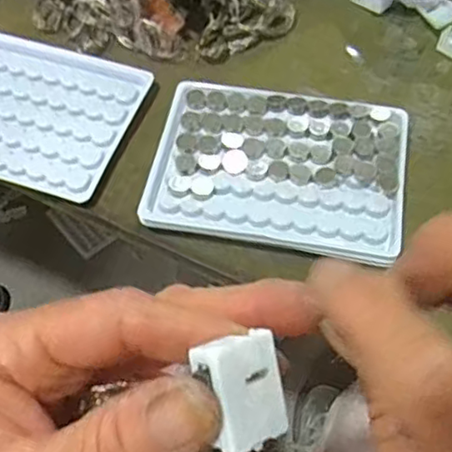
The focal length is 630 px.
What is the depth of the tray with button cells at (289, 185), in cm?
33.8
